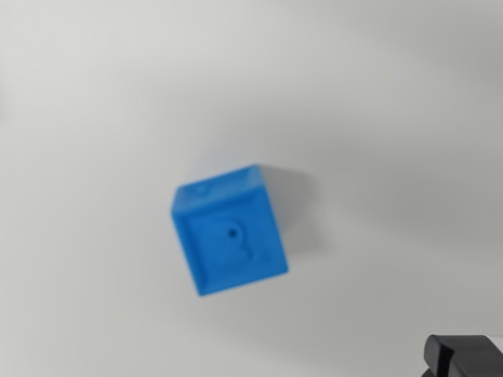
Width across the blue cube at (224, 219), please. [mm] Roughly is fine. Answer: around 53 millimetres
